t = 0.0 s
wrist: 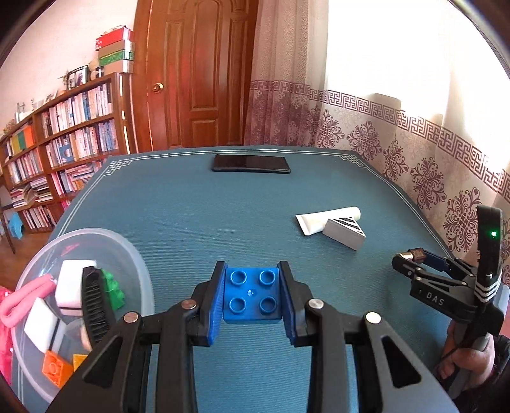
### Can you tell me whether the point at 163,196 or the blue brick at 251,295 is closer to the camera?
The blue brick at 251,295.

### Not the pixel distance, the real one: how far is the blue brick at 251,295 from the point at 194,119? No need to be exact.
51 in.

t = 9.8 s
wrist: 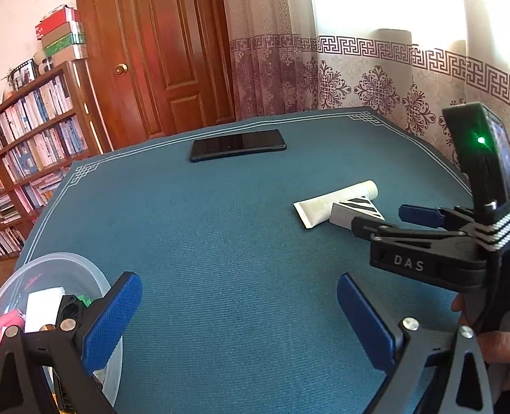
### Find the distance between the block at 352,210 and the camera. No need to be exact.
9 in.

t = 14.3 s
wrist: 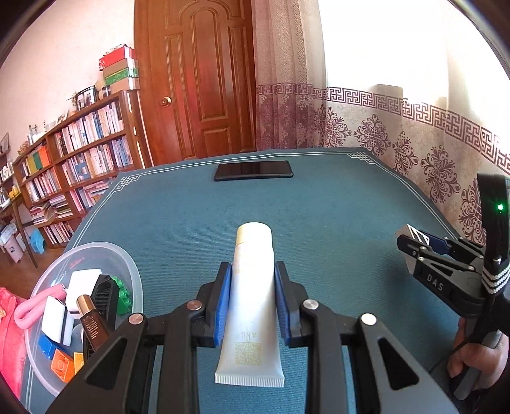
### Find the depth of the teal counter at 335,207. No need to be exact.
12 in.

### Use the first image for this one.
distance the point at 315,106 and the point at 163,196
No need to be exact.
28 in.

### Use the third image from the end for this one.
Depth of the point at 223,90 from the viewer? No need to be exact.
42 in.

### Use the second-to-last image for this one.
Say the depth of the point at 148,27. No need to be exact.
34 in.

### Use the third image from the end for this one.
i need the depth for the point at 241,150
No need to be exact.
19 in.

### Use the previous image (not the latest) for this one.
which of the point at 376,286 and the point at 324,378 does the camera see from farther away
The point at 376,286.

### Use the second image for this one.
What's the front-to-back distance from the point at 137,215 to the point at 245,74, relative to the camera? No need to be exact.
20 in.

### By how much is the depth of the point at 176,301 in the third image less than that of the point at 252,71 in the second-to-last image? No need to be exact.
23 in.

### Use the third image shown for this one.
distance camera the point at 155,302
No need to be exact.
7 in.

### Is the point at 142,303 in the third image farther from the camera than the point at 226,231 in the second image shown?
No.

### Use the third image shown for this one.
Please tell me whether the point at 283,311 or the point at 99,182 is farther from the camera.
The point at 99,182.

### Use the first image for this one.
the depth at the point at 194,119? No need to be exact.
45 in.

